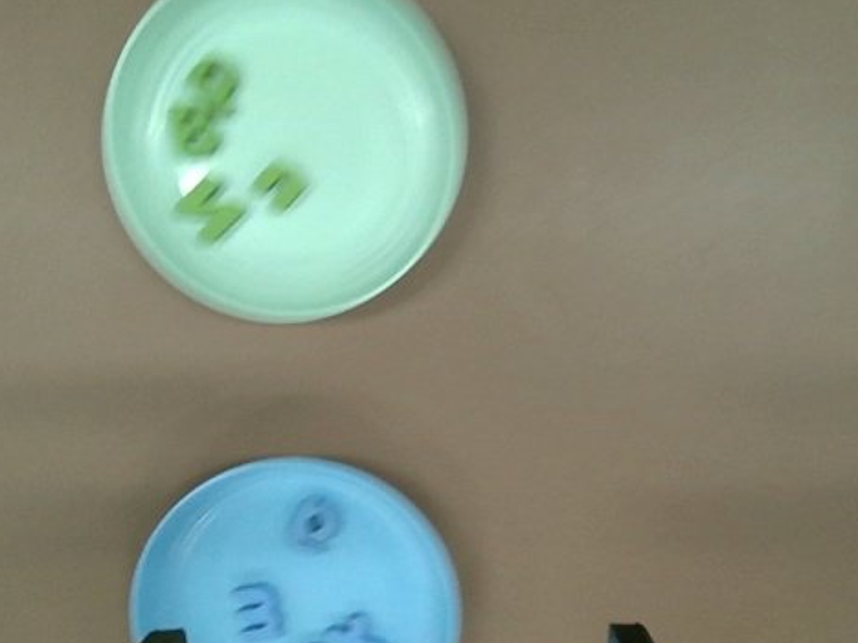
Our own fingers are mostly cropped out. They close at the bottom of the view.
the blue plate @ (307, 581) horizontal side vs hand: left
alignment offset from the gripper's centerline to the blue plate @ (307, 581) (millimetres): left by 75; down by 101
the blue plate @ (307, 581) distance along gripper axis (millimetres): 274
